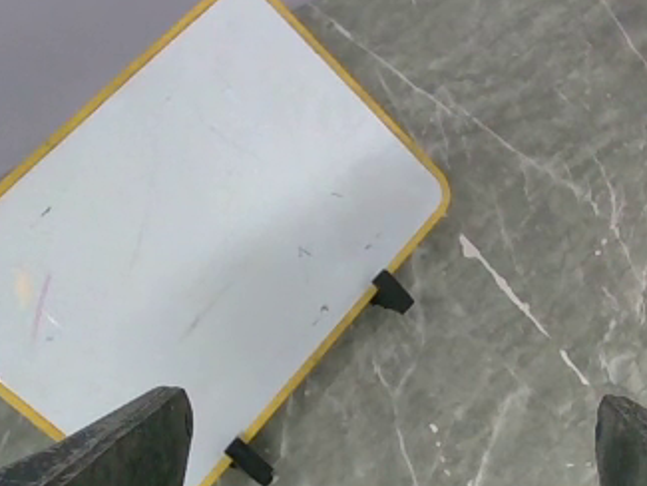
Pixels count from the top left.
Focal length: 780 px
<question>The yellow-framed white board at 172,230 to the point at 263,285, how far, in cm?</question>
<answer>That's roughly 6.6 centimetres.</answer>
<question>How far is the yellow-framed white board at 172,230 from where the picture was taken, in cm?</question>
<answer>Depth: 49.7 centimetres.</answer>
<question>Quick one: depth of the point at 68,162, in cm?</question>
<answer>That's 48.5 centimetres.</answer>
